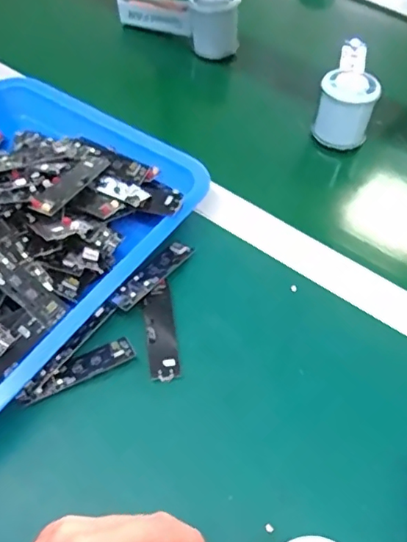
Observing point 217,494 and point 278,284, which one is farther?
point 278,284

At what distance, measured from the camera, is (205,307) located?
442mm

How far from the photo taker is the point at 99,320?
0.43 m

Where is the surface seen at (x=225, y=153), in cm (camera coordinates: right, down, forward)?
(2.9, -15.1, 71.9)

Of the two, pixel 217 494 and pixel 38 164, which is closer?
pixel 217 494

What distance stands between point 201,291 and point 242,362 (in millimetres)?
72

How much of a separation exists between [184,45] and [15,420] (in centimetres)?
50.8

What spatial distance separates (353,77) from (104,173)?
10.43 inches

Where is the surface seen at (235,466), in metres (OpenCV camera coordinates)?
(0.024, 0.148, 0.393)

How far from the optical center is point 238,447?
0.40 m

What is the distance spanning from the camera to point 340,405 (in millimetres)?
401

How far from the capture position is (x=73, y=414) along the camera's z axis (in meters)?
0.39

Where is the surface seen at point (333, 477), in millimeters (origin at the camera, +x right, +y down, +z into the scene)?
(95, 151, 378)

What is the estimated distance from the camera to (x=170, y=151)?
1.698 feet

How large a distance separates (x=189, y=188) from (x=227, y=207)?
0.04 m

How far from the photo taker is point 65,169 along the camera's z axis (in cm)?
49.3

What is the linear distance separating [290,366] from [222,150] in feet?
1.26

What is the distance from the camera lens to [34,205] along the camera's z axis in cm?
44.6

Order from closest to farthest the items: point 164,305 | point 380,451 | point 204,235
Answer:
1. point 380,451
2. point 164,305
3. point 204,235

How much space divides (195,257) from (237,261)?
0.122ft

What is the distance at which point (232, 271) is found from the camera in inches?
18.44

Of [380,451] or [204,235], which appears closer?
[380,451]

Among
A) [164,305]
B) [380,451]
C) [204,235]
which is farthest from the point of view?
[204,235]
